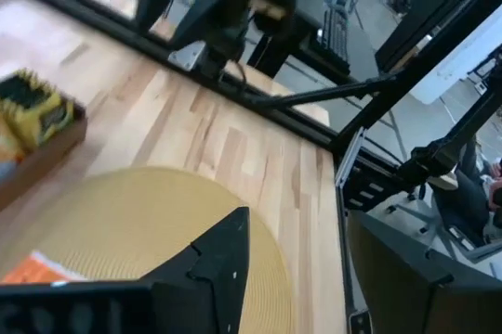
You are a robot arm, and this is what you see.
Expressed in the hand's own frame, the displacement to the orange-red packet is 0.26 m to the left, 0.15 m down and 0.16 m forward.
